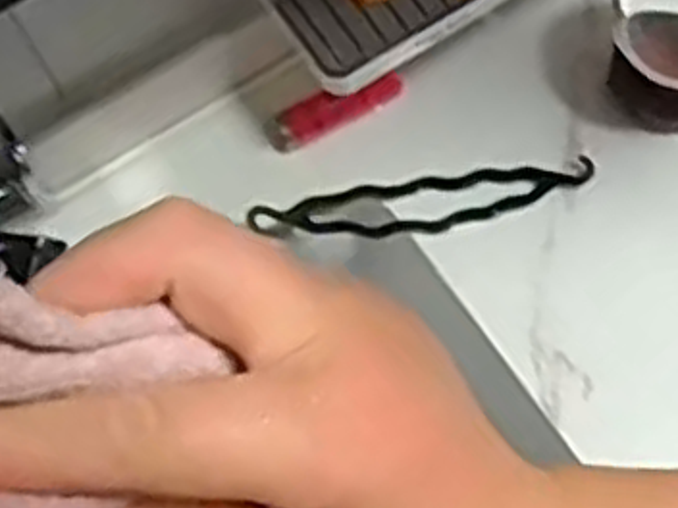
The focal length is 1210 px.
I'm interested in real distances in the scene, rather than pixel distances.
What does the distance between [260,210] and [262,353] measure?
39.9 centimetres

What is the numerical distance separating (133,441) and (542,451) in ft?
1.374

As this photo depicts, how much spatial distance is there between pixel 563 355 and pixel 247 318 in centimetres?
41.7

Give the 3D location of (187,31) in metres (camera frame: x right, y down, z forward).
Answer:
(-0.085, -0.126, 0.700)

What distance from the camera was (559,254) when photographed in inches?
26.23

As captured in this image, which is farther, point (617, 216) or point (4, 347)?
point (617, 216)

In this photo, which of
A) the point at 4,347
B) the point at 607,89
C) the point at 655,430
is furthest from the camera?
the point at 607,89

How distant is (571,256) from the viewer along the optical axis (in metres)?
0.665

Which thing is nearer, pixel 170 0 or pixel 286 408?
pixel 286 408

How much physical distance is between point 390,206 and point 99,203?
161 millimetres

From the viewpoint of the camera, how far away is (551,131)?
2.273 ft

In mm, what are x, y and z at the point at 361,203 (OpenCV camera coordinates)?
(13, -29, 682)

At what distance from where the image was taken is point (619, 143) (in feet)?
2.244

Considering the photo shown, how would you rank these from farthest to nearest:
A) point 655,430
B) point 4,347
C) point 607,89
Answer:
point 607,89 → point 655,430 → point 4,347

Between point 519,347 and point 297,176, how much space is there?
15.6cm

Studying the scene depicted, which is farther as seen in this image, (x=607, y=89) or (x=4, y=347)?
(x=607, y=89)

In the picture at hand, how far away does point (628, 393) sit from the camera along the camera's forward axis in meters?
0.638

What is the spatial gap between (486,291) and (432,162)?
0.082m

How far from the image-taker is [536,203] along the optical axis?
67.5cm

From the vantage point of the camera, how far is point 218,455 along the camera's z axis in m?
0.242

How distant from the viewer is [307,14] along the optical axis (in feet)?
2.067

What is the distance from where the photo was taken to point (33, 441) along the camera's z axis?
0.238m

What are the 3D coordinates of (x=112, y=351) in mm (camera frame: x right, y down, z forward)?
(-45, 20, 250)
